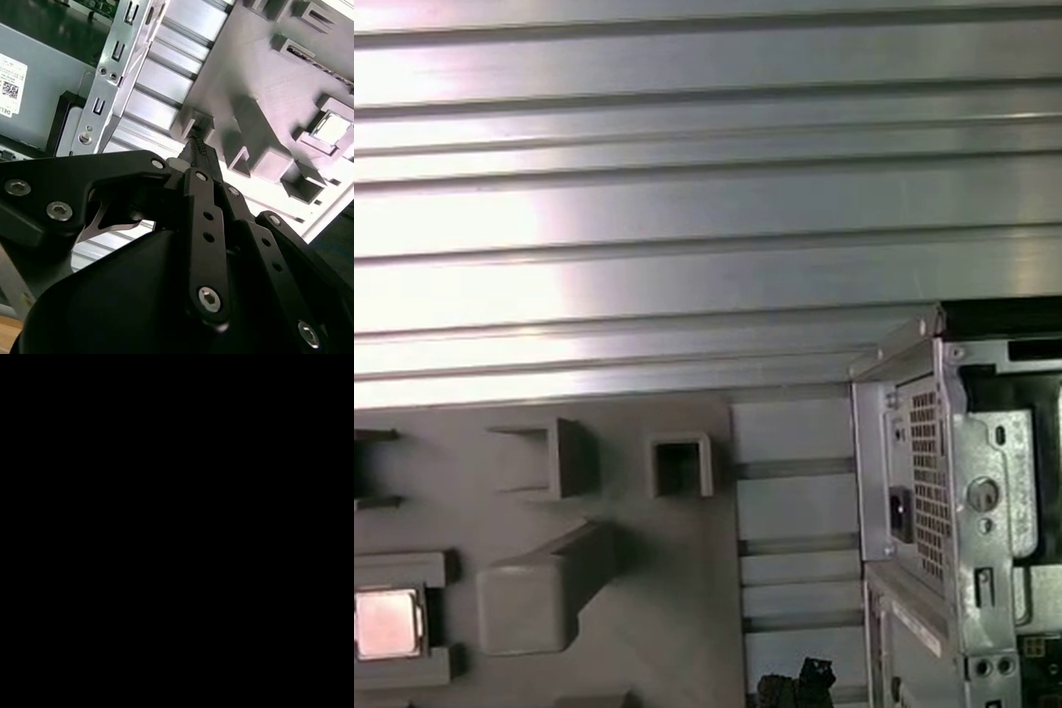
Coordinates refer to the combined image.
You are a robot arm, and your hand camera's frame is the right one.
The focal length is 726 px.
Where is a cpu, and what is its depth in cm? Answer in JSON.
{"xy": [388, 623], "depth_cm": 35.3}
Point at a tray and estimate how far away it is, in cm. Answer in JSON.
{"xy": [645, 598], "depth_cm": 37.0}
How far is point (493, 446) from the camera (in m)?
0.371
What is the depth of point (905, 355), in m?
0.266
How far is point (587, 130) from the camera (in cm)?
38.4
